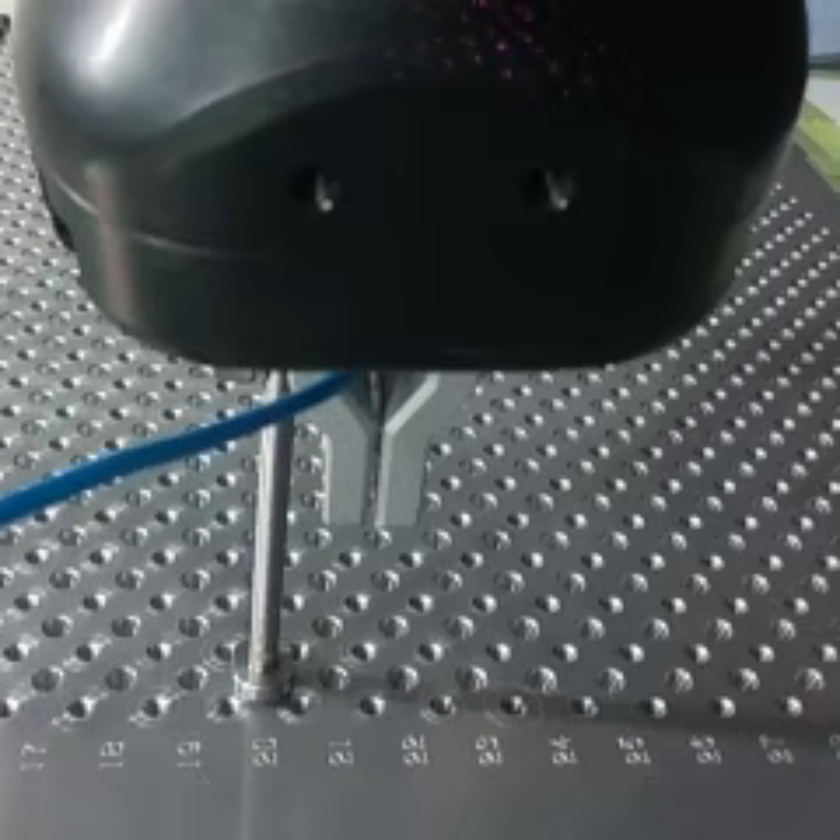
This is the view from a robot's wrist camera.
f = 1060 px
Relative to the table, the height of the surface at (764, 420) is 0.0 cm.
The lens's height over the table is 23.2 cm.
